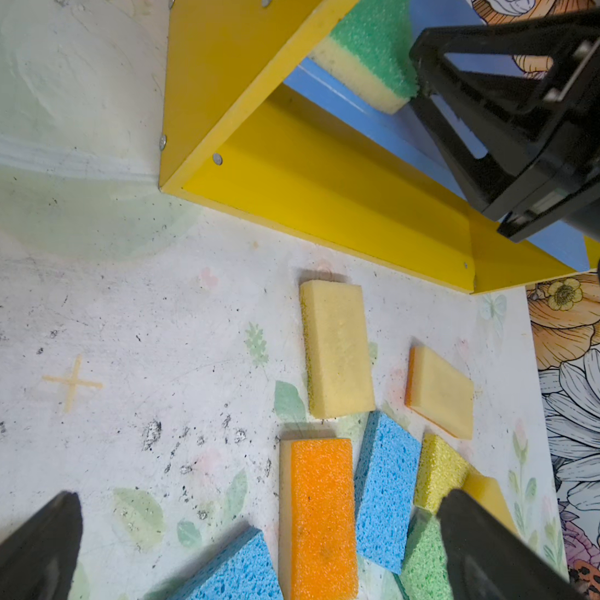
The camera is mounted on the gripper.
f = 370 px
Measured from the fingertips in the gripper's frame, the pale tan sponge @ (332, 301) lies 7.0 cm right, 6.6 cm down and 25.1 cm forward.
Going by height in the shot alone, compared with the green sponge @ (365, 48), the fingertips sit lower.
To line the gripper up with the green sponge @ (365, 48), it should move 5.2 cm right and 11.1 cm up.
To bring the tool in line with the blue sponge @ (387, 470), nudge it right.
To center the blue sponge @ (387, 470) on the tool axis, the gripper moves 12.6 cm right and 21.3 cm down.
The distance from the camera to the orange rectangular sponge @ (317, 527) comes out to 29.0 cm.
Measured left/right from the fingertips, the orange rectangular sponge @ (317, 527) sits 4.5 cm right.
